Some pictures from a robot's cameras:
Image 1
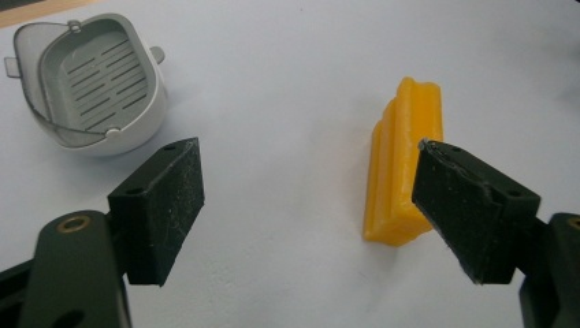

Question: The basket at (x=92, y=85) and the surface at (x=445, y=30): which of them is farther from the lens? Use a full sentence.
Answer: As for the basket at (x=92, y=85) and the surface at (x=445, y=30), the farther away is the surface at (x=445, y=30).

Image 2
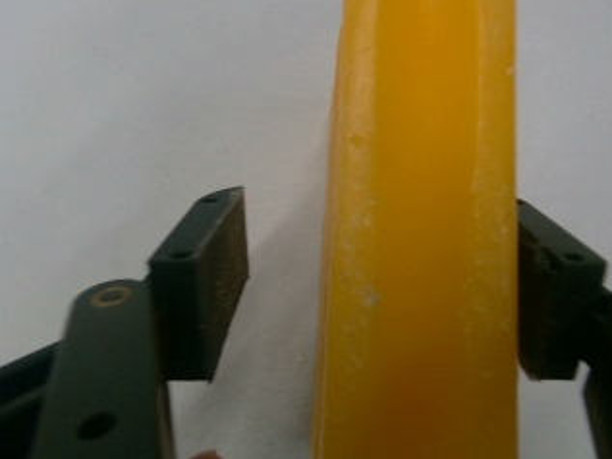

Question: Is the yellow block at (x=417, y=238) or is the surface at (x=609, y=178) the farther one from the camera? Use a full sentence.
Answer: Seen from the camera, of the yellow block at (x=417, y=238) and the surface at (x=609, y=178) the further one is the surface at (x=609, y=178).

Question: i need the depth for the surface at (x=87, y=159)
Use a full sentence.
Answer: The surface at (x=87, y=159) is at a depth of 5.4 inches.

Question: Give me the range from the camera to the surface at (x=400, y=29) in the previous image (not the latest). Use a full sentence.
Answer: The distance between the lens and the surface at (x=400, y=29) in the previous image (not the latest) is 13.9 inches.

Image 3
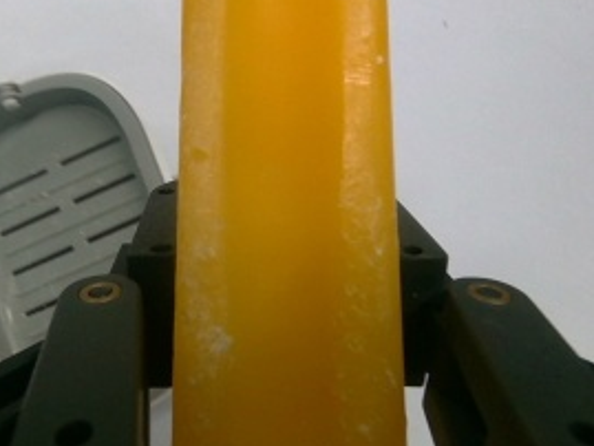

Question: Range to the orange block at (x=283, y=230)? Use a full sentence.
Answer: The estimated depth of the orange block at (x=283, y=230) from the camera is 2.8 inches.

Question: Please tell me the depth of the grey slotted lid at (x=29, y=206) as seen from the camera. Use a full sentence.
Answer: The camera sees the grey slotted lid at (x=29, y=206) at a depth of 6.7 inches.

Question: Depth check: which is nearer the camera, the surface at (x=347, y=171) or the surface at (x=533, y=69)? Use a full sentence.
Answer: In the depth comparison of the surface at (x=347, y=171) and the surface at (x=533, y=69), the closer one is the surface at (x=347, y=171).

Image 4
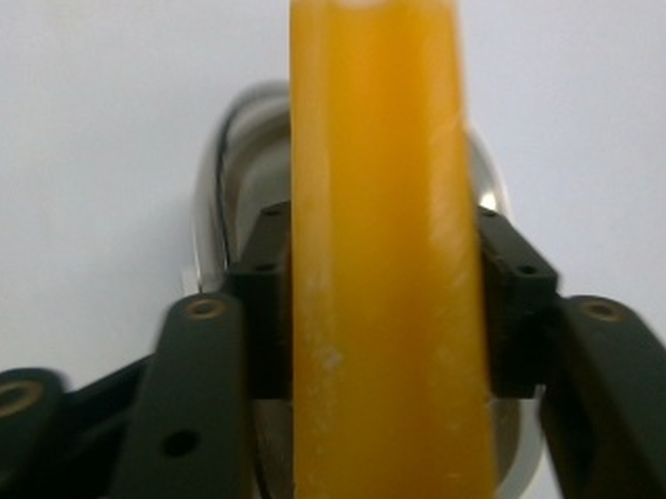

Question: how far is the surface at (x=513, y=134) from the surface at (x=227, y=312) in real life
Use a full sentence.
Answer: The real-world distance between the surface at (x=227, y=312) and the surface at (x=513, y=134) is approximately 6.6 inches.

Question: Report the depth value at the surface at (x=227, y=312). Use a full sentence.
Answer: From where the picture was taken, the surface at (x=227, y=312) is about 3.0 inches away.

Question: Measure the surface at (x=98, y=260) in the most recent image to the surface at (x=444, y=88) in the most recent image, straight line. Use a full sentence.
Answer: The distance of the surface at (x=98, y=260) in the most recent image from the surface at (x=444, y=88) in the most recent image is about 5.2 inches.

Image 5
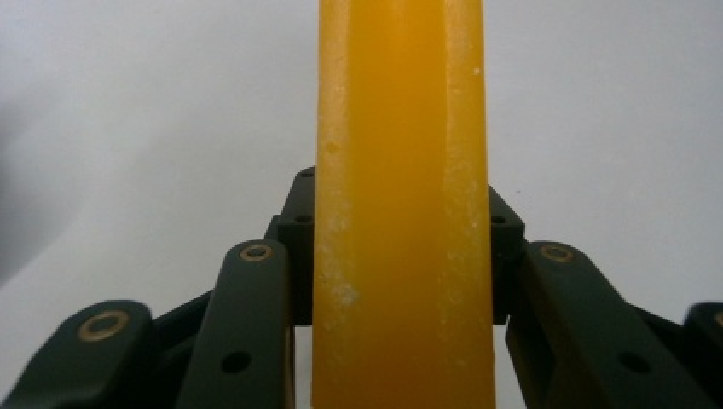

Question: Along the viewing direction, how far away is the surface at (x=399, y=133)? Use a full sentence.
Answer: The distance between the lens and the surface at (x=399, y=133) is 2.9 inches.

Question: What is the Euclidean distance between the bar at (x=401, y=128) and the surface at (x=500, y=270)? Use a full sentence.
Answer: The bar at (x=401, y=128) and the surface at (x=500, y=270) are 1.5 inches apart.

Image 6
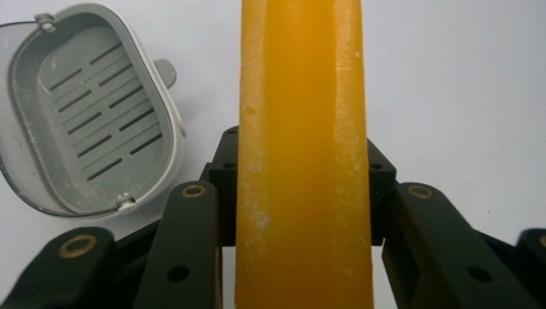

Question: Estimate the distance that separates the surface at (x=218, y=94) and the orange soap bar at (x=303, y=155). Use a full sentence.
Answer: In the real scene, the surface at (x=218, y=94) and the orange soap bar at (x=303, y=155) are separated by 6.2 inches, point to point.

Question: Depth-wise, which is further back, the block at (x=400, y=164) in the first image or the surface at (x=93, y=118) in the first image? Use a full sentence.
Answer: Checking the block at (x=400, y=164) in the first image against the surface at (x=93, y=118) in the first image, the farther from the camera turns out to be the surface at (x=93, y=118) in the first image.

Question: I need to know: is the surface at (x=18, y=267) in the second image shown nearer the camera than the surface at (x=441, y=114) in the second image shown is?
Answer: nope

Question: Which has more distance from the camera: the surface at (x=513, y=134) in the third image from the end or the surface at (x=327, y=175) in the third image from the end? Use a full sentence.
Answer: Of the surface at (x=327, y=175) in the third image from the end and the surface at (x=513, y=134) in the third image from the end, the camera is farther from the surface at (x=513, y=134) in the third image from the end.

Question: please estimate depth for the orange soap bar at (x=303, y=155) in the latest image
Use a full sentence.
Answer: The distance from the camera to the orange soap bar at (x=303, y=155) in the latest image is 2.8 inches.

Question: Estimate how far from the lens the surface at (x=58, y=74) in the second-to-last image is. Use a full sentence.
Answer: The distance between the camera and the surface at (x=58, y=74) in the second-to-last image comes out to 7.0 inches.

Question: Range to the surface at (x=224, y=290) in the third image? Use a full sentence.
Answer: Measured from the camera, the surface at (x=224, y=290) in the third image is 2.8 inches away.

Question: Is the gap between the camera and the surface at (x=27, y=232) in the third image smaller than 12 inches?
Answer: yep

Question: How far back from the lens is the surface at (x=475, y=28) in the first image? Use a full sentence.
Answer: From the lens, the surface at (x=475, y=28) in the first image is about 14.5 inches away.

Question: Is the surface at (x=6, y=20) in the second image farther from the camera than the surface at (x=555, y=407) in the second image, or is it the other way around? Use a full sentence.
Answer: For the surface at (x=6, y=20) in the second image versus the surface at (x=555, y=407) in the second image, the deeper object is the surface at (x=6, y=20) in the second image.

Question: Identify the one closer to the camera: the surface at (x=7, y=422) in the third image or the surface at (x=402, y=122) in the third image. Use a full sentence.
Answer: Between the surface at (x=7, y=422) in the third image and the surface at (x=402, y=122) in the third image, the one that comes first in depth is the surface at (x=7, y=422) in the third image.

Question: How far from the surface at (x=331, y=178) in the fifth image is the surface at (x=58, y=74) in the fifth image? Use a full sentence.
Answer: Between the surface at (x=58, y=74) in the fifth image and the surface at (x=331, y=178) in the fifth image, the distance is 7.3 inches.

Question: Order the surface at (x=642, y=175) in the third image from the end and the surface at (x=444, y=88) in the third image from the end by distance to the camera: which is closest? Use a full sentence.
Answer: Of the surface at (x=642, y=175) in the third image from the end and the surface at (x=444, y=88) in the third image from the end, the one in front from the camera's view is the surface at (x=444, y=88) in the third image from the end.

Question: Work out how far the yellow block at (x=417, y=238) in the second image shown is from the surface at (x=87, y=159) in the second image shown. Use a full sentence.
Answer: The estimated distance from the surface at (x=87, y=159) in the second image shown to the yellow block at (x=417, y=238) in the second image shown is 4.7 inches.

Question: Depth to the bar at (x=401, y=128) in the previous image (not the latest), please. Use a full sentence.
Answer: The camera sees the bar at (x=401, y=128) in the previous image (not the latest) at a depth of 2.9 inches.

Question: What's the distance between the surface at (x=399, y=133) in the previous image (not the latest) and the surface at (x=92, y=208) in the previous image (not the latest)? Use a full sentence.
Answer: The surface at (x=92, y=208) in the previous image (not the latest) lies at a distance from the surface at (x=399, y=133) in the previous image (not the latest) of about 6.3 inches.

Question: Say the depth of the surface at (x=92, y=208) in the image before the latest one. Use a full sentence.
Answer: Relative to the camera, the surface at (x=92, y=208) in the image before the latest one sits at a depth of 6.6 inches.

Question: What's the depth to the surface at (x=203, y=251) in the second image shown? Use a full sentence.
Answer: The distance between the lens and the surface at (x=203, y=251) in the second image shown is 3.0 inches.

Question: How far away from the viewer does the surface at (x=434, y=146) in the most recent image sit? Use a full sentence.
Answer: Seen from the camera, the surface at (x=434, y=146) in the most recent image lies at a depth of 8.7 inches.

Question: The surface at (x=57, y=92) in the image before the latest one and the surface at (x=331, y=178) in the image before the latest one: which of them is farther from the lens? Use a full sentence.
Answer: Ranking the surface at (x=57, y=92) in the image before the latest one and the surface at (x=331, y=178) in the image before the latest one by depth, the farther comes out as the surface at (x=57, y=92) in the image before the latest one.

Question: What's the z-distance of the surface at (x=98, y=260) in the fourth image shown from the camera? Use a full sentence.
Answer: The range from the camera to the surface at (x=98, y=260) in the fourth image shown is 6.2 inches.

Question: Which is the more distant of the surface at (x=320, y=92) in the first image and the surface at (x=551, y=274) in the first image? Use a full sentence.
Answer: Of the surface at (x=320, y=92) in the first image and the surface at (x=551, y=274) in the first image, the camera is farther from the surface at (x=320, y=92) in the first image.

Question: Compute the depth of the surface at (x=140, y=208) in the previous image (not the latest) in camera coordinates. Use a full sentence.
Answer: The surface at (x=140, y=208) in the previous image (not the latest) is at a depth of 6.6 inches.

